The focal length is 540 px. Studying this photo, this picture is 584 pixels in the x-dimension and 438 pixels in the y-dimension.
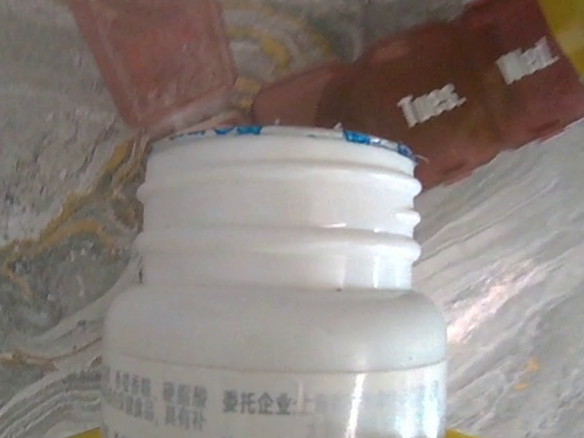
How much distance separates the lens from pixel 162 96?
12.1 cm

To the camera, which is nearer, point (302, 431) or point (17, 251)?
point (302, 431)

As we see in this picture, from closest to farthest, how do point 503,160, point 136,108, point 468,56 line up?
point 136,108, point 468,56, point 503,160

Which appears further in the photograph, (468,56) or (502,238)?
(502,238)

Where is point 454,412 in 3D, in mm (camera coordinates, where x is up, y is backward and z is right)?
(-60, -166, 50)

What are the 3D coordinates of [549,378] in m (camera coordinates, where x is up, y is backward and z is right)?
(-0.051, -0.173, 0.082)

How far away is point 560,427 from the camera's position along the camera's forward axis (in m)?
0.174

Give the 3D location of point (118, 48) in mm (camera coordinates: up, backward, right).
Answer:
(34, -108, -35)

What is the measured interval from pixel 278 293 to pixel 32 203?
0.111 metres

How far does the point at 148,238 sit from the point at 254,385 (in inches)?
0.86

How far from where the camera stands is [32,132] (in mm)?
140

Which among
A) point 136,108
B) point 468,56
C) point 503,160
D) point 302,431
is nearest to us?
point 302,431

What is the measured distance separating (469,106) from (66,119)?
10.5 cm

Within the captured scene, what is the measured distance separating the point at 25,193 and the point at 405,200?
11.3cm

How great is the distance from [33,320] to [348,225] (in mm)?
115

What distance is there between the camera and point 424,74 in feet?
0.454

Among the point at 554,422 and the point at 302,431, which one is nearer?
the point at 302,431

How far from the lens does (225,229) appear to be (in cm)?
5.5

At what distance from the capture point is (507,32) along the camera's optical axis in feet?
0.470

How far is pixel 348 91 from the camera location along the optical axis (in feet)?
0.441

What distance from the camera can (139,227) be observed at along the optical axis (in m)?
0.146

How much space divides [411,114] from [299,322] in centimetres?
9.8

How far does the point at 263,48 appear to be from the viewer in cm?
15.3
